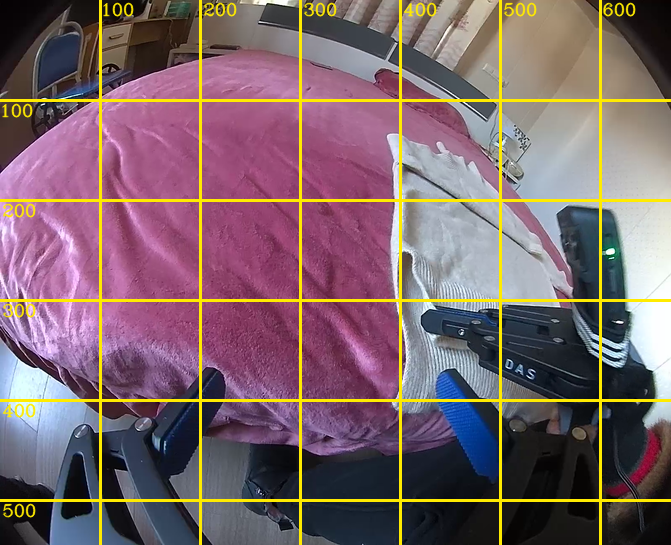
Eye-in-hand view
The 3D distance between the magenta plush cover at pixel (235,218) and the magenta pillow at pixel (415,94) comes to 166 cm.
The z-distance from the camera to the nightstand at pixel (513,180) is 161 cm.
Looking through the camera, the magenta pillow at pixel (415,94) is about 122 cm away.
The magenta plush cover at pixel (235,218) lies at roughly 21 cm from the camera.
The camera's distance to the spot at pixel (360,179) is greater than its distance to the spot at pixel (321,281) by 11 cm.
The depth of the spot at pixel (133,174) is 20 cm.
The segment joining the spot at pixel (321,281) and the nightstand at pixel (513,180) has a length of 227 cm.
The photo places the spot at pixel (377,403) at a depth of 18 cm.
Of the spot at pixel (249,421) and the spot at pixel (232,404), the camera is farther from the spot at pixel (249,421).
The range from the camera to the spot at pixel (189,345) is 15 cm.
